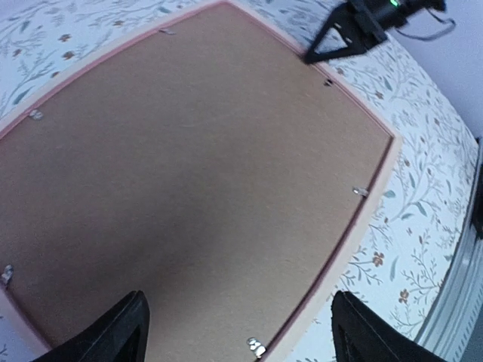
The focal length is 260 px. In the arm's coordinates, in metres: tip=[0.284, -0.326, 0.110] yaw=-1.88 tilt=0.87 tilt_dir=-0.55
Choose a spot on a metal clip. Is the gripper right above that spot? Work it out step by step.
Metal clip: pixel (257, 347)
Spot straight below the gripper: (205, 292)
Gap right in the image ≈ 0.041 m
Gap up in the image ≈ -0.047 m
Image right, in the arm's axes = (cos(yaw), sin(yaw)) = (cos(-1.88), sin(-1.88)) = (-0.304, -0.953)
Image up, in the arm's axes = (-sin(yaw), cos(yaw)) = (0.953, -0.304)
Move = gap right × image right + gap up × image up = 0.041 × (-0.304, -0.953) + (-0.047) × (0.953, -0.304) = (-0.057, -0.025) m
Target = tip + move = (0.284, -0.326) + (-0.057, -0.025) = (0.227, -0.351) m
Distance to move = √((-0.057)² + (-0.025)²) = 0.062 m
Lined up (within 0.02 m)? 0.062 ≥ 0.02, so no
